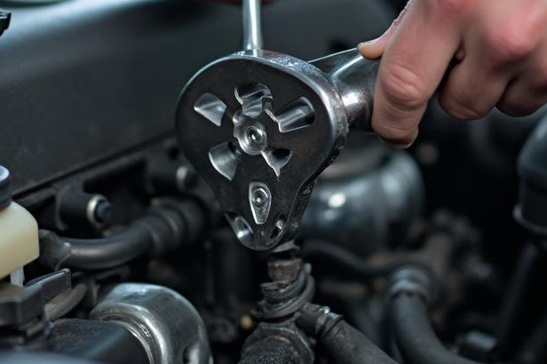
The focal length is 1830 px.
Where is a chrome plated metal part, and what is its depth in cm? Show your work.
Location: (272, 132)
Edges: (218, 198), (352, 49)
Size in pixels = √((352 - 218)² + (198 - 49)²) = 200 px
True size ≈ 8.4 cm
Depth = focal length · true size / size in pixels = 1830 · 8.4 / 200 = 76.9 cm
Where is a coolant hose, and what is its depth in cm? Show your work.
Location: (130, 241)
Edges: (41, 261), (208, 217)
Size in pixels = √((208 - 41)² + (261 - 217)²) = 173 px
True size ≈ 7.7 cm
Depth = focal length · true size / size in pixels = 1830 · 7.7 / 173 = 81.5 cm
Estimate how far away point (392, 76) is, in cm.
76.4
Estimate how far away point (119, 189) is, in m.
0.88
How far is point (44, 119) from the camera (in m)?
0.81
